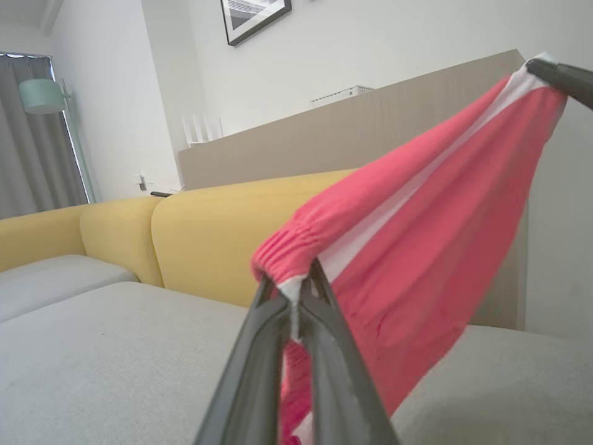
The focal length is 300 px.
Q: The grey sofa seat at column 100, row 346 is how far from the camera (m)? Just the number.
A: 0.7
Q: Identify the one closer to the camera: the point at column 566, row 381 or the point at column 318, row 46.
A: point at column 566, row 381
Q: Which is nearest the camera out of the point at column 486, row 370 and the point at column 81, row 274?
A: point at column 486, row 370
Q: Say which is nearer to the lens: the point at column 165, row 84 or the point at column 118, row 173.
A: point at column 165, row 84
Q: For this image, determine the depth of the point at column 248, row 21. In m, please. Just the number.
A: 1.4
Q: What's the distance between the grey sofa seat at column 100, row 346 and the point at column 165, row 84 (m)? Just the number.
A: 1.4
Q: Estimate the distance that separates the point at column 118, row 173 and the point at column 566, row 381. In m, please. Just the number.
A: 2.6
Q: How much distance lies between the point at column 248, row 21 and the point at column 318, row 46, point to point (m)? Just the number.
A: 0.4
